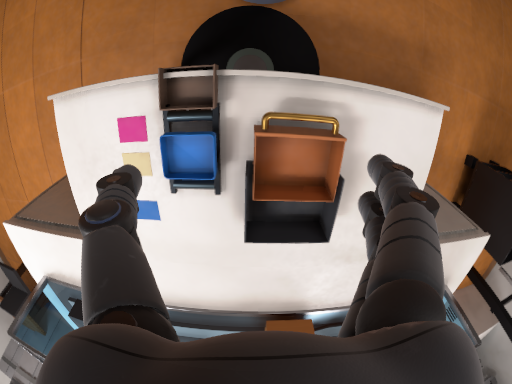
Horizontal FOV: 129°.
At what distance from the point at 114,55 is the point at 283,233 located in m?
1.494

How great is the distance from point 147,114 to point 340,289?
923 millimetres

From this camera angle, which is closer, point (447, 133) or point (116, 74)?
point (116, 74)

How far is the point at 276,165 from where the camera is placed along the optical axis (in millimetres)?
572

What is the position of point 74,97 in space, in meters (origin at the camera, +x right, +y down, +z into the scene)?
(-0.520, -0.271, 0.467)

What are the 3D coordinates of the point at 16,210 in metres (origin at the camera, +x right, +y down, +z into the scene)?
(-2.880, 0.222, 1.640)

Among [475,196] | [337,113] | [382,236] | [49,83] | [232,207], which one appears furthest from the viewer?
[475,196]

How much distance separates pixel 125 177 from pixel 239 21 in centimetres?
135.4

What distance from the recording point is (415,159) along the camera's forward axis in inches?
22.68

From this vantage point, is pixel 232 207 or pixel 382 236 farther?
pixel 232 207

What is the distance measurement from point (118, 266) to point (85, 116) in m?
0.665

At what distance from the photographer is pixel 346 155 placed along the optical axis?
1.878ft

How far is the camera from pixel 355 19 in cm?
103.1

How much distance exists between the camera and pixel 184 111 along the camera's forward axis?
0.493m

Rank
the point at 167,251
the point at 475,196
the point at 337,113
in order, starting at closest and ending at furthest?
the point at 337,113 → the point at 167,251 → the point at 475,196

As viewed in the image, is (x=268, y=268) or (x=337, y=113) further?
(x=268, y=268)

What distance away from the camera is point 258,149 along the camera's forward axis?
0.552m

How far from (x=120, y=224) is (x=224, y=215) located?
573 millimetres

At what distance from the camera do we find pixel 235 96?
0.501 meters

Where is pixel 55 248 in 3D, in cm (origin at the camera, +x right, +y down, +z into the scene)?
(-92.1, 26.0, 73.7)

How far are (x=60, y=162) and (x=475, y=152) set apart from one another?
373.8cm

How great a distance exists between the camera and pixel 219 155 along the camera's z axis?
55.1 cm

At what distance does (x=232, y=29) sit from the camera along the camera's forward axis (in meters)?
1.083
